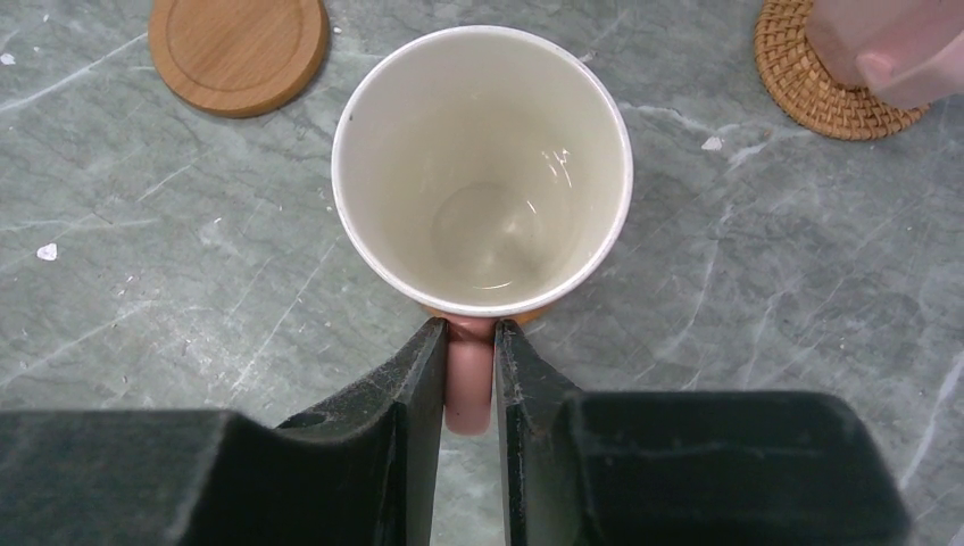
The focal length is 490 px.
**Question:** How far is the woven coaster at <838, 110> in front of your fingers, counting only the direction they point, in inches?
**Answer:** 5.4 in.

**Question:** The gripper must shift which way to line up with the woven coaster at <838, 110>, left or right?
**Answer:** Right.

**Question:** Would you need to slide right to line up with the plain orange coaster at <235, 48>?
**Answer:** No.

